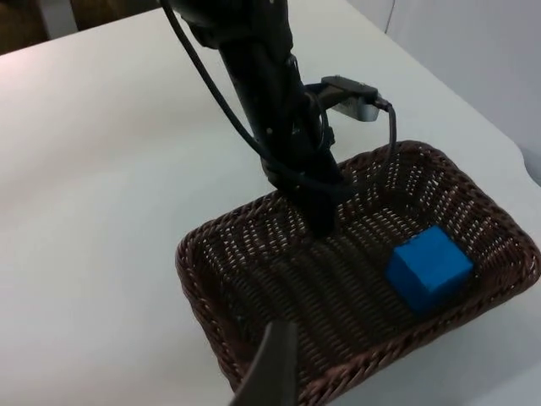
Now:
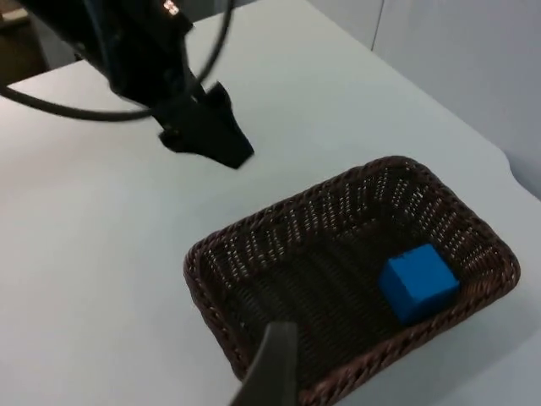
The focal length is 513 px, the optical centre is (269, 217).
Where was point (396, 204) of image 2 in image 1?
[410, 192]
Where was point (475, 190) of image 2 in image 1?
[495, 178]
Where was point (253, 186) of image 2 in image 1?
[256, 173]
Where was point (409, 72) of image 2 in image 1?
[426, 53]
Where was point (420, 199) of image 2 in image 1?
[435, 186]
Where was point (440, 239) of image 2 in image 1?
[457, 230]
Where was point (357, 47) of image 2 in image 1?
[372, 27]
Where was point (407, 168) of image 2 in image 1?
[421, 154]
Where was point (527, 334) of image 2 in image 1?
out of view
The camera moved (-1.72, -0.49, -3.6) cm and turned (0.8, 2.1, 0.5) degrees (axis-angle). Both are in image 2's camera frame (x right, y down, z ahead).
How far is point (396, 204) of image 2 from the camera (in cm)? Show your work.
Same point in image 1: (410, 192)
Lens distortion: small
Without the rotation = (410, 192) rotated by (-0.8, -2.1, -0.5) degrees = (390, 198)
Parallax in x = 390 - 396 = -6 px, too small to triangulate
Depth by eye ≈ 60.5 cm
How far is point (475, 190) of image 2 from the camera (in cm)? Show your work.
Same point in image 1: (495, 178)
Lens distortion: small
Without the rotation = (495, 178) rotated by (-0.8, -2.1, -0.5) degrees = (472, 184)
Parallax in y = 184 - 190 = -6 px, too small to triangulate
Depth by eye ≈ 65.6 cm
